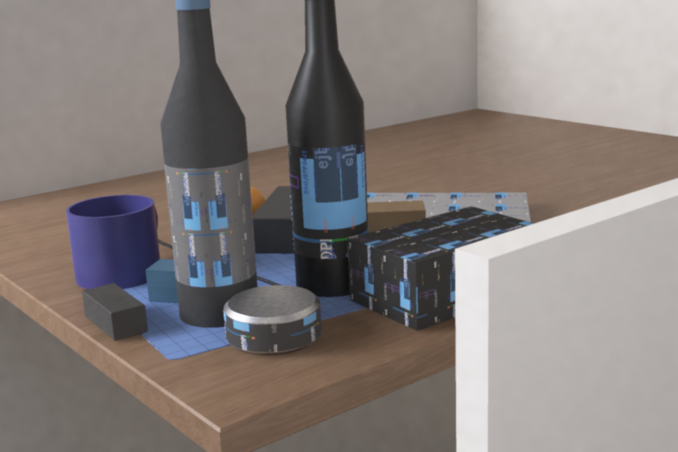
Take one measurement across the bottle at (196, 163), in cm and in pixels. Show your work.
Real size ~ 7.4 cm
Edges: (165, 166), (248, 160)
Size in the image = sqrt((248 - 165)**2 + (166 - 160)**2) = 83 px
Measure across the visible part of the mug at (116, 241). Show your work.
Real size ~ 8.8 cm
Edges: (71, 248), (157, 236)
Size in the image = sqrt((157 - 71)**2 + (248 - 236)**2) = 87 px
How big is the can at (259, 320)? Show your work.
Real size ~ 8.3 cm
Edges: (224, 320), (320, 320)
Size in the image = 320 - 224 = 96 px
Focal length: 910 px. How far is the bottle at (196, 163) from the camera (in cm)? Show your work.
Depth = focal length * real size / size in the image = 910 * 7.4 / 83 = 81.1 cm
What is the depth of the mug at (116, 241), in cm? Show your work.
Depth = focal length * real size / size in the image = 910 * 8.8 / 87 = 92.0 cm
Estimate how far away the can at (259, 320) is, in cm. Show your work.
Depth = focal length * real size / size in the image = 910 * 8.3 / 96 = 78.7 cm
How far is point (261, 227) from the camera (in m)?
1.033
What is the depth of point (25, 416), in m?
1.422
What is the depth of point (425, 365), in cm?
78.4
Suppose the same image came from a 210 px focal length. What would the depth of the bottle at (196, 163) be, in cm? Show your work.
Depth = focal length * real size / size in the image = 210 * 7.4 / 83 = 18.7 cm
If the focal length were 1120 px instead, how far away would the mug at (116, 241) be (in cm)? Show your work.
Depth = focal length * real size / size in the image = 1120 * 8.8 / 87 = 113.3 cm
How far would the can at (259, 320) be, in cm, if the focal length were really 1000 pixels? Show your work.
Depth = focal length * real size / size in the image = 1000 * 8.3 / 96 = 86.5 cm
